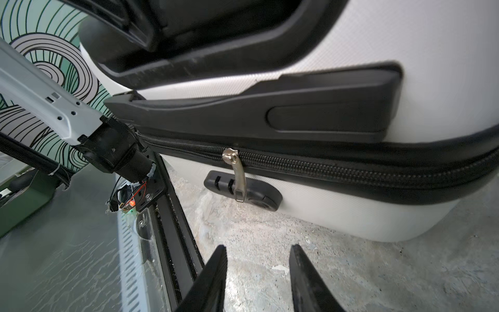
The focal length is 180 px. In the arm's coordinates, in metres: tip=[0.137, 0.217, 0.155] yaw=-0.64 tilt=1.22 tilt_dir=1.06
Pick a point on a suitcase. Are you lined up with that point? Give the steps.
Suitcase: pixel (335, 102)
Spot straight below the gripper: (296, 292)
Gap right in the image ≈ 0.052 m
Gap up in the image ≈ 0.035 m
Image right, in the arm's axes = (cos(yaw), sin(yaw)) = (cos(-0.64), sin(-0.64)) = (0.802, -0.597)
Image up, in the arm's axes = (-sin(yaw), cos(yaw)) = (0.597, 0.802)
Move = gap right * image right + gap up * image up = 0.052 * (0.802, -0.597) + 0.035 * (0.597, 0.802) = (0.063, -0.003) m
Goal = tip + move = (0.137, 0.217) + (0.063, -0.003) = (0.200, 0.214) m
Length of the move = sqrt(0.063^2 + (-0.003)^2) = 0.063 m
Lined up (within 0.02 m)? 0.063 >= 0.02, so no
